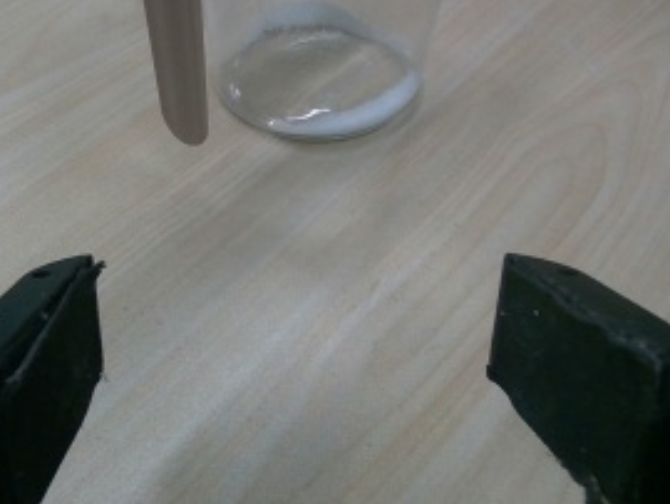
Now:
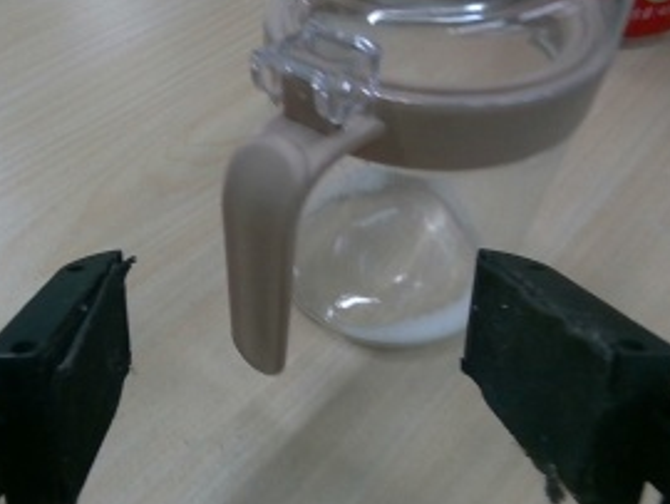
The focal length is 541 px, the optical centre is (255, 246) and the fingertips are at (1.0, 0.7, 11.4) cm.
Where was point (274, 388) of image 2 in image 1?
[206, 176]
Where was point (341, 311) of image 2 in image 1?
[274, 117]
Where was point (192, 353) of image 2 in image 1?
[135, 152]
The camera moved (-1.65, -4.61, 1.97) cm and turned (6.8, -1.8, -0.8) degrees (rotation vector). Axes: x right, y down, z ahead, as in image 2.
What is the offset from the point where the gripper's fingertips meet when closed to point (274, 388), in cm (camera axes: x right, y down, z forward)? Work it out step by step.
Same point in image 1: (206, 176)
Lens distortion: small
With the camera's turn undone = (206, 176) rotated by (-6.8, 1.8, 0.8) degrees = (224, 240)
Parallax in y = 240 - 388 = -148 px
Pixels from centre = 240 - 246 = -6 px
Depth = (focal length × move down - pixels from centre × move ahead) / parallax = (541 × (-4.61) - (-6) × 1.97) / (-148) = (-2494.01 - (-11.82)) / (-148) = -2482.19 / (-148) = 16.8 cm
Right of the camera = (x - centre x) × depth / focal length = (274 - 255) × 16.8 / 541 = 0.6 cm
Down from the camera = (y - centre y) × depth / focal length = (388 - 246) × 16.8 / 541 = 4.4 cm
From the fingertips = (right, down, depth) - fingertips = (0.6, 4.4, 16.8) - (1.0, 0.7, 11.4) = (-0.4, 3.7, 5.4) cm
Between the fingers? no
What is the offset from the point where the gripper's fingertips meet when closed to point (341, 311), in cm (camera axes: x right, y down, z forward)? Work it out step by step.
Same point in image 1: (274, 117)
Lens distortion: small
With the camera's turn undone = (274, 117) rotated by (-6.8, 1.8, 0.8) degrees = (292, 184)
Parallax in y = 184 - 311 = -127 px
Pixels from centre = 184 - 246 = -62 px
Depth = (focal length × move down - pixels from centre × move ahead) / parallax = (541 × (-4.61) - (-62) × 1.97) / (-127) = (-2494.01 - (-122.14)) / (-127) = -2371.87 / (-127) = 18.7 cm
Right of the camera = (x - centre x) × depth / focal length = (341 - 255) × 18.7 / 541 = 3.0 cm
Down from the camera = (y - centre y) × depth / focal length = (311 - 246) × 18.7 / 541 = 2.2 cm
From the fingertips = (right, down, depth) - fingertips = (3.0, 2.2, 18.7) - (1.0, 0.7, 11.4) = (2.0, 1.5, 7.3) cm
Between the fingers? no
